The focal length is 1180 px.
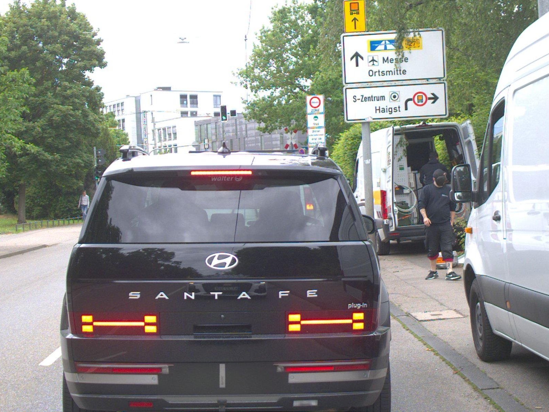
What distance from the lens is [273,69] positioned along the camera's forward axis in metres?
62.4

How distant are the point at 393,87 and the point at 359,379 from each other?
17203 millimetres

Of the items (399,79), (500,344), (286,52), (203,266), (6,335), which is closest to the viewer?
(203,266)

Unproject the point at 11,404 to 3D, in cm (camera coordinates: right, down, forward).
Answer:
(-188, 141, 837)

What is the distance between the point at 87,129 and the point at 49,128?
132 inches

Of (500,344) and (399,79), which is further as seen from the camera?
(399,79)

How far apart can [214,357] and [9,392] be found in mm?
3331

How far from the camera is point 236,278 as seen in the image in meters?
5.99

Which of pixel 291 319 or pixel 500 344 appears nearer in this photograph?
pixel 291 319

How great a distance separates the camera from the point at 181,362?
19.7 ft

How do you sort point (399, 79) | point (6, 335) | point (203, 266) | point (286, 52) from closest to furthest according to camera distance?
point (203, 266)
point (6, 335)
point (399, 79)
point (286, 52)

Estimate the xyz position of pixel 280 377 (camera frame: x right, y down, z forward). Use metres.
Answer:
(0.03, 0.86, 5.98)

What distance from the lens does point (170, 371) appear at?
607cm

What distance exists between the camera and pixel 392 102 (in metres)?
22.9

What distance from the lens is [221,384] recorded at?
242 inches

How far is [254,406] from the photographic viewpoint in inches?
235

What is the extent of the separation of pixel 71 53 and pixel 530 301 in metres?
53.0

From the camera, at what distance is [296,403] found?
6.00 m

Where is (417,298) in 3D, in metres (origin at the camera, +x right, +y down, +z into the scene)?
(1.89, 1.22, 15.51)

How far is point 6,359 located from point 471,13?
14.7 meters

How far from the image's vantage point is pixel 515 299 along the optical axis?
8405 mm

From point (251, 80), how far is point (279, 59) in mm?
2159

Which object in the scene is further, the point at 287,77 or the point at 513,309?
the point at 287,77
